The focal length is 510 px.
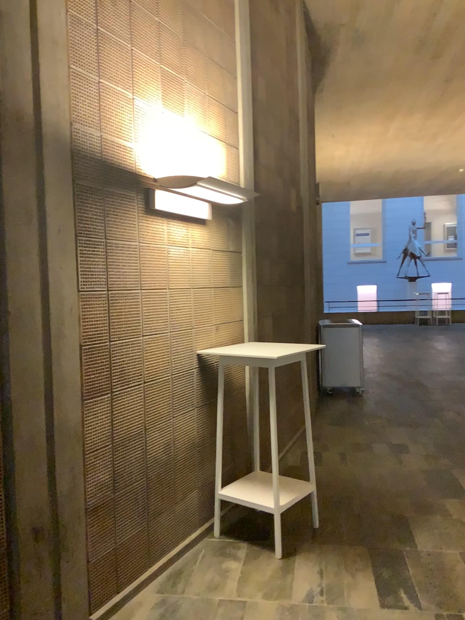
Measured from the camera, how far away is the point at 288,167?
15.9 ft

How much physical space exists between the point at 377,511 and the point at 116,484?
1908 mm

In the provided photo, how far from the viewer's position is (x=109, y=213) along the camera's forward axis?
2.55 m

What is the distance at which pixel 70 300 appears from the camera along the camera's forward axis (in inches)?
90.0

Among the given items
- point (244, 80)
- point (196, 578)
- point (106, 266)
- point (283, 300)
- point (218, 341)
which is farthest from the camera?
point (283, 300)

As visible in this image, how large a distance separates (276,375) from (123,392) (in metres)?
1.00

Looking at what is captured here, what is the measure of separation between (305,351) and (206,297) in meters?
0.73

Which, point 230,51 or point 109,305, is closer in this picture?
point 109,305

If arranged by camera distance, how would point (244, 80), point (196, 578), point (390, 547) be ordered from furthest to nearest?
point (244, 80) → point (390, 547) → point (196, 578)

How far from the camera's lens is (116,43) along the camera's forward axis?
2584 millimetres

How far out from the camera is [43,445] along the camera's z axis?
215 centimetres

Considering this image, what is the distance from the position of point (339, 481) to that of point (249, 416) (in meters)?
1.00

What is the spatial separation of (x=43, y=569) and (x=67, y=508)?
0.25 m

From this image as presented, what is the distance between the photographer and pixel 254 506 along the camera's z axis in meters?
2.92

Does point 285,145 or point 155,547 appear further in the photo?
point 285,145

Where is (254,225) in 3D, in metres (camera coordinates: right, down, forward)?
(0.19, -0.65, 4.27)

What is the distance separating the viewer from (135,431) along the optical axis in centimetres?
271

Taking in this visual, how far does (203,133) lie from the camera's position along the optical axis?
3377 millimetres

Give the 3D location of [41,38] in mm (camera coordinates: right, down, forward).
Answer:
(-792, -1100, 2137)

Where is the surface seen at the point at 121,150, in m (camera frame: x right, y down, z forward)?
(-0.56, -0.78, 2.62)

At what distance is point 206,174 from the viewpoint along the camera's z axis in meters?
3.42

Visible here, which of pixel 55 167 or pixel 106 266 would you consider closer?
pixel 55 167

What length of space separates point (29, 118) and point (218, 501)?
255 centimetres
